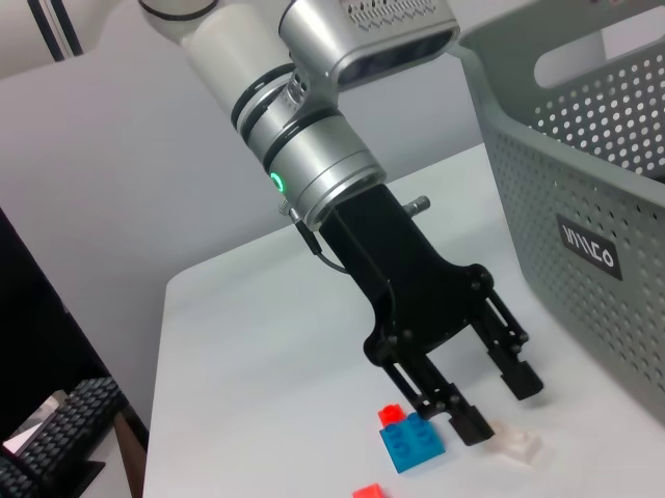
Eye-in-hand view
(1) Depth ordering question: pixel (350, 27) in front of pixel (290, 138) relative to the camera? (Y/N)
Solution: Y
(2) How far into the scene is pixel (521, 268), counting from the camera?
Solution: It's about 49.3 cm away.
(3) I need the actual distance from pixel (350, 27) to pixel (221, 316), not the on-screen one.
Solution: Best guess: 40.0 cm.
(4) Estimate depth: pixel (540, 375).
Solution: Close to 42.0 cm.
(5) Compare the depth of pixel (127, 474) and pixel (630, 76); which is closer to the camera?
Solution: Pretty sure it's pixel (630, 76).
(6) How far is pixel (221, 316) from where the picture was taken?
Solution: That's 65.4 cm.
